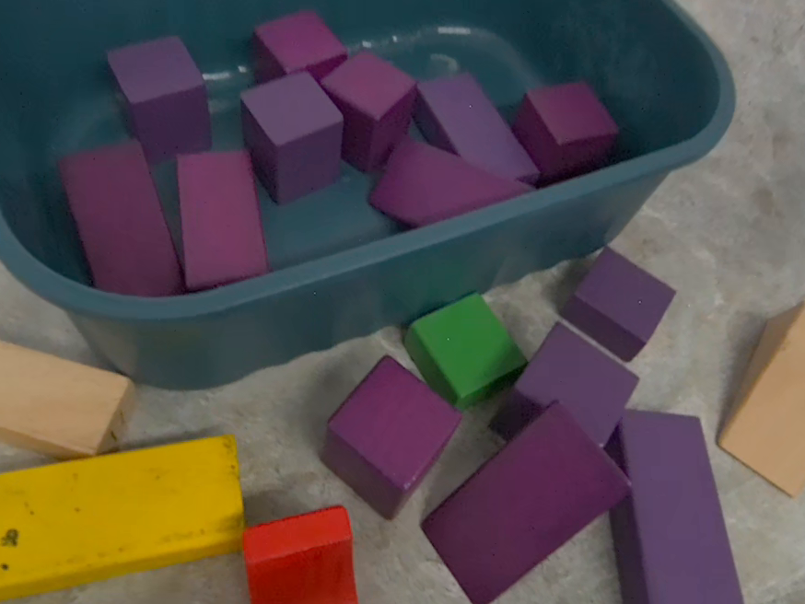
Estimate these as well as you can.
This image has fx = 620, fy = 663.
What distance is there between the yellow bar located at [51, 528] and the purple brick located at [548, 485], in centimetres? The Euclidean distance from the yellow bar located at [51, 528] to the purple brick located at [548, 485] measures 13.4 centimetres.
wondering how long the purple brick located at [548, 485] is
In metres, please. The actual length of the purple brick located at [548, 485] is close to 0.056 metres.
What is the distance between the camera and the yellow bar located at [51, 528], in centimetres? The range from the camera to the yellow bar located at [51, 528] is 16.5 centimetres.
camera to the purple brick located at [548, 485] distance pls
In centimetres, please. The purple brick located at [548, 485] appears at a camera distance of 17.1 centimetres.
